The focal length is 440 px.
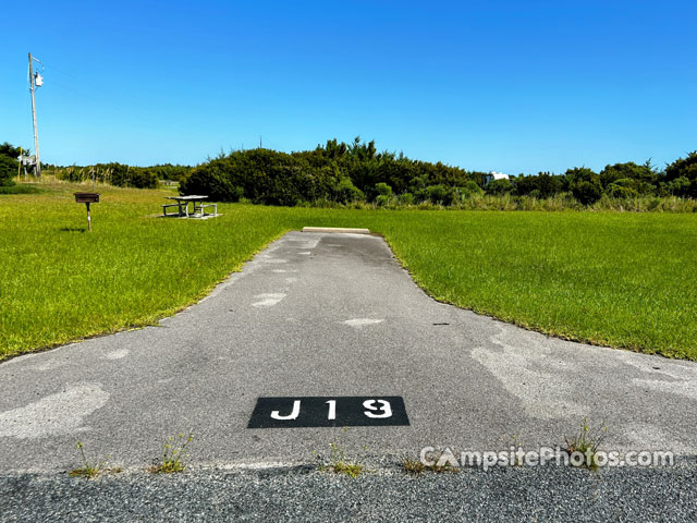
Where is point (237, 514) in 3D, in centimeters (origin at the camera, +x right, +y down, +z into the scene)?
(-56, 129, 224)

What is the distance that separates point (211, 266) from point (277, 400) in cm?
549

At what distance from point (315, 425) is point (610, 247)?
11697 mm

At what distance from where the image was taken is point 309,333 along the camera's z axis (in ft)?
16.3

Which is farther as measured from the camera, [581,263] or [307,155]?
[307,155]

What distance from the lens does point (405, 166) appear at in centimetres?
3056

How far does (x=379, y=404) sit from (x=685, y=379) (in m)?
2.87

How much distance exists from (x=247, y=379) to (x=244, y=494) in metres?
1.46

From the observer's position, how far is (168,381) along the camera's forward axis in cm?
374

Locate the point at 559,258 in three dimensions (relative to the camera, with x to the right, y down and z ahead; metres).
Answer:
(4.88, -0.06, 10.16)

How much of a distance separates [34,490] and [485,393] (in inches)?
122

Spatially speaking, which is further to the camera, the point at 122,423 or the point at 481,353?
the point at 481,353

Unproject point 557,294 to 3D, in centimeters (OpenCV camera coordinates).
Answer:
(326, 52, 687)

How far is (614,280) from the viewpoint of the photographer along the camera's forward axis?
315 inches

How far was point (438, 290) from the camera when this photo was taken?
7031mm

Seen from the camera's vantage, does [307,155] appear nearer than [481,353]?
No

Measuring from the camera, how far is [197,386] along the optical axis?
12.0ft

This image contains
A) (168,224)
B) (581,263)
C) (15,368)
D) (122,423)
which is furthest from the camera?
(168,224)

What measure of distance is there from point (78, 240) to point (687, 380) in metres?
12.4

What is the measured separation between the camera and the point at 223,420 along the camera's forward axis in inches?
124

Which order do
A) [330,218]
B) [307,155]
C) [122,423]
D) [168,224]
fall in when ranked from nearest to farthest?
1. [122,423]
2. [168,224]
3. [330,218]
4. [307,155]

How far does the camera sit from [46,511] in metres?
2.25

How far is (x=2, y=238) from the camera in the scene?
37.8ft
